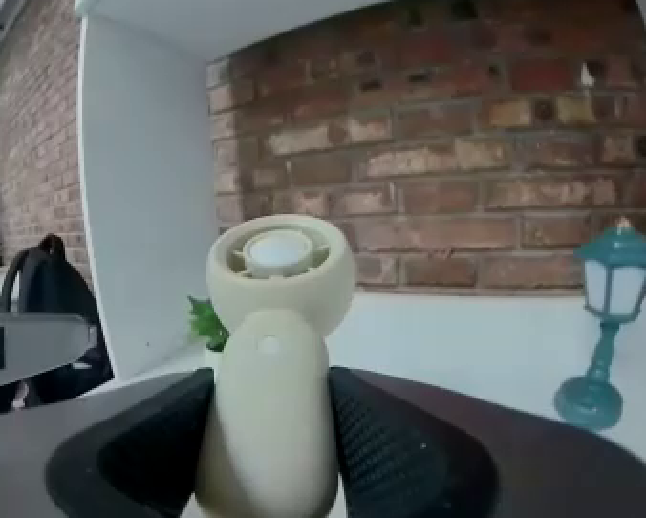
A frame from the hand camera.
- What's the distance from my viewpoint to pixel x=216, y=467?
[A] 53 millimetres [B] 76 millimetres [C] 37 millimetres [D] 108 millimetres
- B
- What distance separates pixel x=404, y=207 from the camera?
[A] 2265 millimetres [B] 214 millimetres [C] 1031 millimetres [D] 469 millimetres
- D
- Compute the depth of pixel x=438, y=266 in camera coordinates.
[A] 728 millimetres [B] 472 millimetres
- B
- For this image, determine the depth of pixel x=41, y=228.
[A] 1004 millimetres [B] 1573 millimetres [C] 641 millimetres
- A
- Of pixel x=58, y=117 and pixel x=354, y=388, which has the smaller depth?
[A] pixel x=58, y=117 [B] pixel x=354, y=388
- B
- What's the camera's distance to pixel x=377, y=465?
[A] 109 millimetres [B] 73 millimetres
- B
